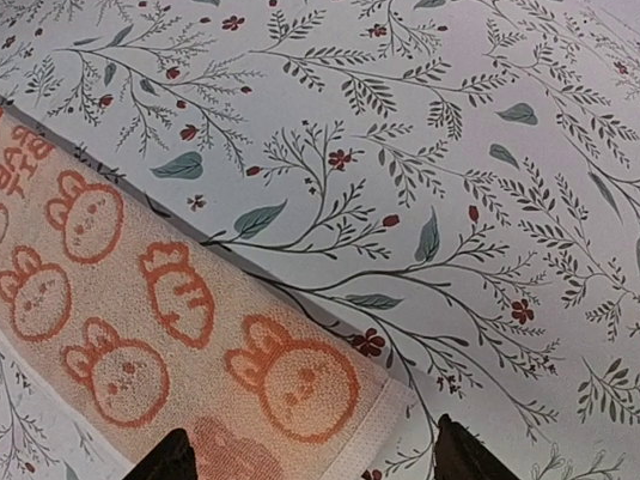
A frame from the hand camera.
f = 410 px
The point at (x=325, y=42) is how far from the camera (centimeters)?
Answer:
I'd say 26.4cm.
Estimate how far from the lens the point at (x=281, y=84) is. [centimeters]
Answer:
About 25.3cm from the camera.
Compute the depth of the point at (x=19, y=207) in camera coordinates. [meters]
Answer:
It's about 0.221m away.
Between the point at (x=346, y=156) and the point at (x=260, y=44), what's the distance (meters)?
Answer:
The distance is about 0.109m.
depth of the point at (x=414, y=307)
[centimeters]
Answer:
The camera is 21.2cm from the point at (x=414, y=307).
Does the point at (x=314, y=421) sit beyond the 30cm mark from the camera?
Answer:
No.
